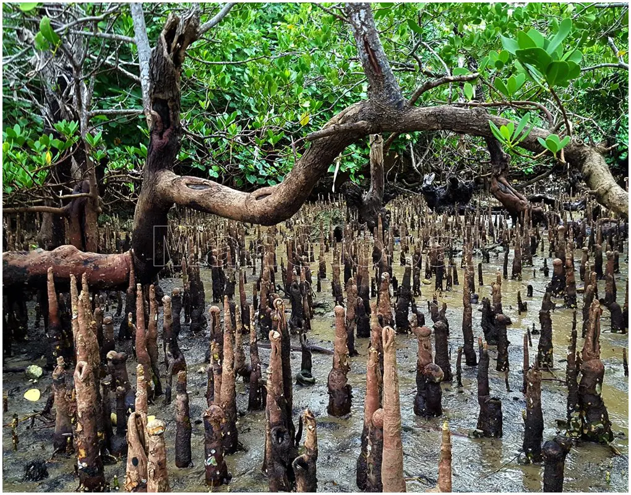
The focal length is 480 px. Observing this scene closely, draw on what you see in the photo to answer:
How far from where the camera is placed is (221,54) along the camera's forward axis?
583 centimetres

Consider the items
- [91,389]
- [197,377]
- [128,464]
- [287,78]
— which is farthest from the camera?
[287,78]

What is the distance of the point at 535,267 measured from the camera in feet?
19.5

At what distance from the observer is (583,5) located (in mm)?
4117

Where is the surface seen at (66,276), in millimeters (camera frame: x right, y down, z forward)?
(-1995, 230, 3848)

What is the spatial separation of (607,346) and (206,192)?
10.6ft

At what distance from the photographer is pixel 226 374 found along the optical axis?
91.0 inches

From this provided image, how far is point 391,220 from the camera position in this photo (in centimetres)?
919

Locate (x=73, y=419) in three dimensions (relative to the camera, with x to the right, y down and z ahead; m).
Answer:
(-1.23, 0.88, 2.45)

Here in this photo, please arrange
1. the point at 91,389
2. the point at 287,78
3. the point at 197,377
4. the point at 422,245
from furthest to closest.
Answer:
the point at 422,245 > the point at 287,78 > the point at 197,377 > the point at 91,389

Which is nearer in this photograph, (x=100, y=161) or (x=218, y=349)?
(x=218, y=349)

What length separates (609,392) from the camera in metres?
2.88

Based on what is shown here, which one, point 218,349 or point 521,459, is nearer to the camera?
point 521,459

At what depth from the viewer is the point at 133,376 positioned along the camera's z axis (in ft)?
11.0

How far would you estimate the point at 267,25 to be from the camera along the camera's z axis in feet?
30.5

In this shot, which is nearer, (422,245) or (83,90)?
(83,90)

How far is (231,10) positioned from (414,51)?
2.35 metres

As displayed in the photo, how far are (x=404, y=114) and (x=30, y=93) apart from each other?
12.2ft

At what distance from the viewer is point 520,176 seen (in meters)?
12.8

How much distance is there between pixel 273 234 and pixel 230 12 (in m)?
3.45

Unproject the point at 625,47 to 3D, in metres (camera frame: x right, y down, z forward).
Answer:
(2.94, -1.89, 4.55)

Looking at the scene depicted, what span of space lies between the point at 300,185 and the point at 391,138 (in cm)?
152

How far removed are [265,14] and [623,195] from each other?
904cm
